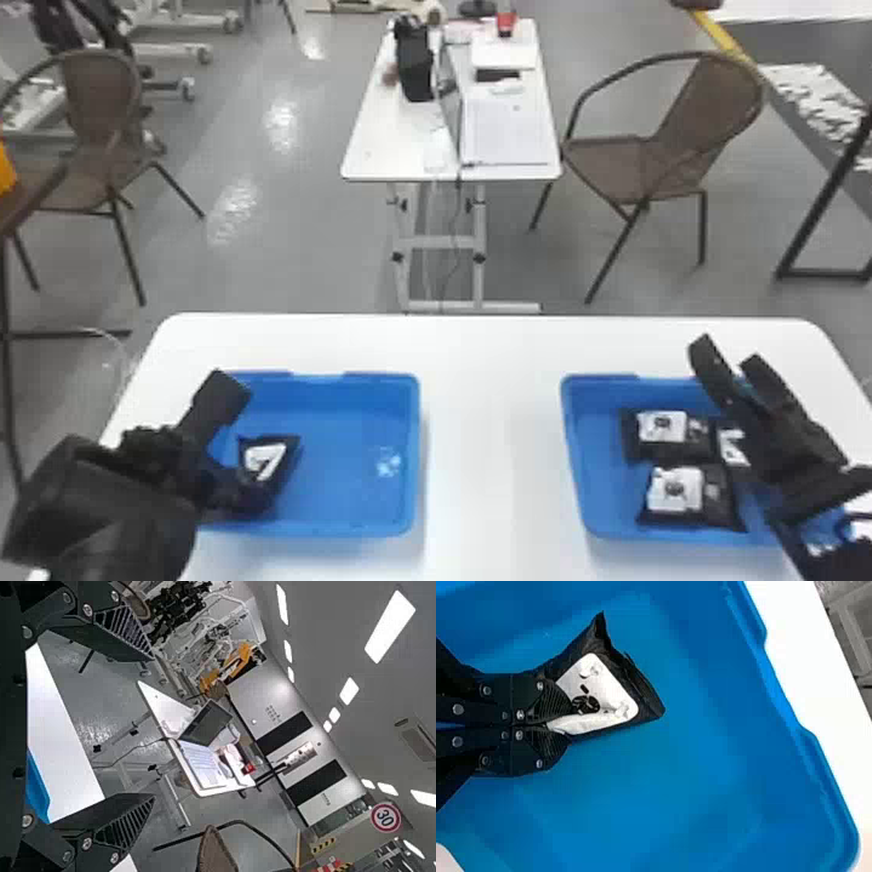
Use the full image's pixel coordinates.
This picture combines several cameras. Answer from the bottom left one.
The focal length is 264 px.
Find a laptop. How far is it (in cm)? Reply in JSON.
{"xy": [207, 723], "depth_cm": 127.5}
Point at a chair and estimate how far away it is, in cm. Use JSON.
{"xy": [217, 854], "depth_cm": 150.3}
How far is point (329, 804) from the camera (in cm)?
912.3
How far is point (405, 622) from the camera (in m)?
2.510
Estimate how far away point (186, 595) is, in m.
3.015
